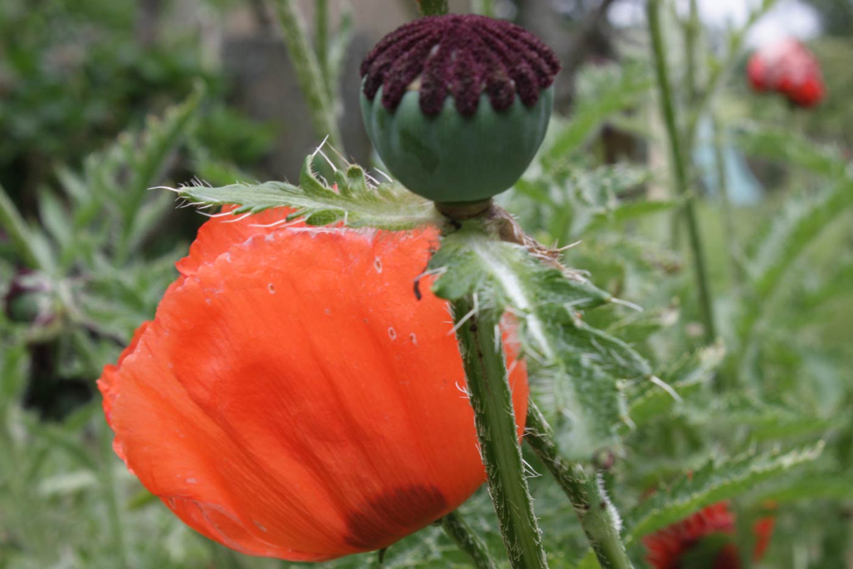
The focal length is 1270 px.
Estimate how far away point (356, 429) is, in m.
0.202
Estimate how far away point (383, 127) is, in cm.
17.4
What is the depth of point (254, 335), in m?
0.198
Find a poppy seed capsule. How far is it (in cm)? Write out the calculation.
Position in the image: (458, 103)
Edge pixels: (371, 139), (559, 64)
Span in pixels = √((559 - 371)² + (139 - 64)²) = 202 px
Actual span ≈ 2.7 cm
Depth = focal length × actual span / span in pixels = 1270 × 2.7 / 202 = 17.0 cm
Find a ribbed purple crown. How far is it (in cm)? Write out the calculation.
Position in the image: (460, 63)
Edge pixels: (361, 66), (559, 61)
Span in pixels = √((559 - 361)² + (66 - 61)²) = 198 px
Actual span ≈ 2.7 cm
Depth = focal length × actual span / span in pixels = 1270 × 2.7 / 198 = 17.3 cm
